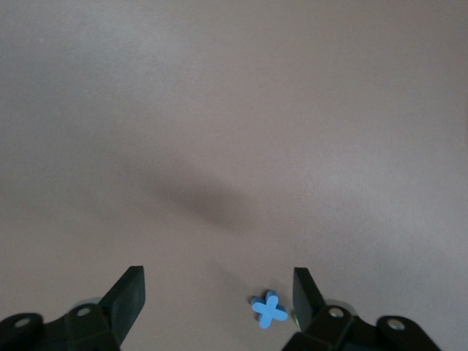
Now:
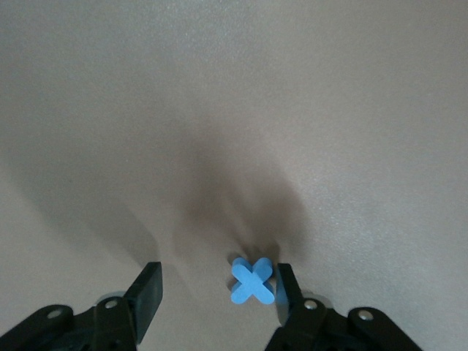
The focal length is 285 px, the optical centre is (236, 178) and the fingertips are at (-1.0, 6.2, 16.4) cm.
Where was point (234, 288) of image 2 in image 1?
[259, 318]
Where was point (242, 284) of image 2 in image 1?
[262, 314]
